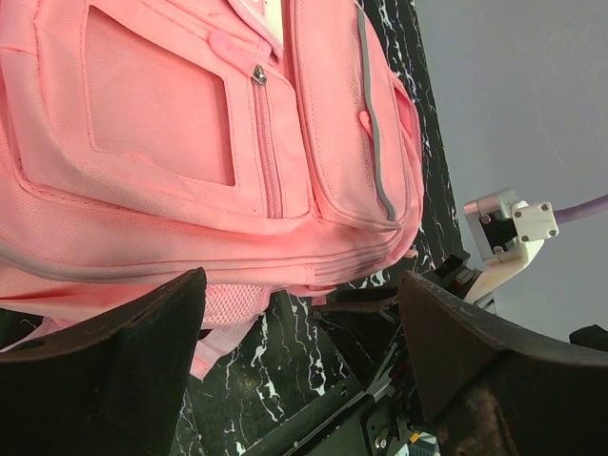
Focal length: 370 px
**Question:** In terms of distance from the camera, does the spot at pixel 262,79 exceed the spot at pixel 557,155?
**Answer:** no

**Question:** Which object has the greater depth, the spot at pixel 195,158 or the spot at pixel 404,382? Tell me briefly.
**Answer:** Farther: the spot at pixel 404,382

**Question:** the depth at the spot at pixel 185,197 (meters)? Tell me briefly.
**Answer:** Roughly 0.165 m.

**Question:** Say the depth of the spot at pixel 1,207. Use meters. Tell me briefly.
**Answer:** About 0.122 m.

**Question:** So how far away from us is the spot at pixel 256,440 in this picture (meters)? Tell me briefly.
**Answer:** The camera is 0.341 m from the spot at pixel 256,440.

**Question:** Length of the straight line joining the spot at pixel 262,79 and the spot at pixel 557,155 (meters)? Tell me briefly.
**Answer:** 0.544 m or so.

